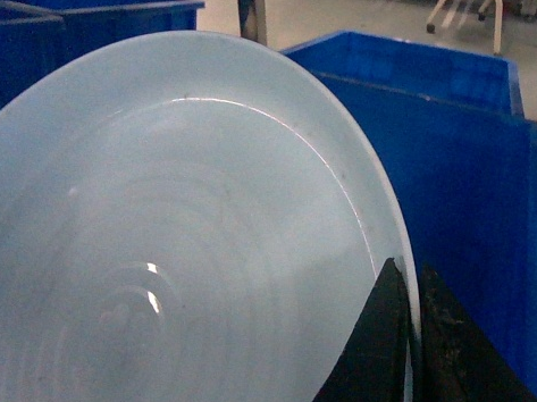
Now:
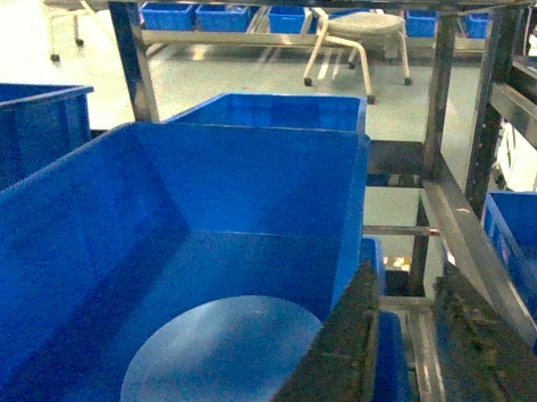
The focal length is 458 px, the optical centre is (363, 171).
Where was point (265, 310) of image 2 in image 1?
hidden
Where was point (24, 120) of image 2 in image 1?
[124, 31]
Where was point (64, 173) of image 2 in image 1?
hidden
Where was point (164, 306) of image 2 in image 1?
hidden
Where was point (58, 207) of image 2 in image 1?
hidden
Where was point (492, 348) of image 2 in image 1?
on the gripper
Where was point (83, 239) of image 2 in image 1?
hidden
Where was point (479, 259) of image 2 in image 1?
out of view
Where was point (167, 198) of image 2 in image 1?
hidden
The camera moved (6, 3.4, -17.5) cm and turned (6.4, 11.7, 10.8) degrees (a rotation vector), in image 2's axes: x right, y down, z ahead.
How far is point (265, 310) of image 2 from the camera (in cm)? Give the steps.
In image 1: hidden, so can't triangulate
Depth ≈ 50.1 cm
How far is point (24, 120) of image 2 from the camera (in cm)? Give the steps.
In image 1: (124, 31)
Lens distortion: small
Without the rotation = (124, 31) rotated by (-6.4, -11.7, -10.8) degrees = (-24, 131)
Parallax in x = -24 − 24 = -48 px
Pixels from centre = -24 − 363 = -387 px
Depth = (focal length × move right − pixels from centre × move ahead) ÷ parallax = (458 × 6 − (-387) × (-17.5)) ÷ (-48) = (2748 − 6772.5) ÷ (-48) = -4024.5 ÷ (-48) = 83.8 cm
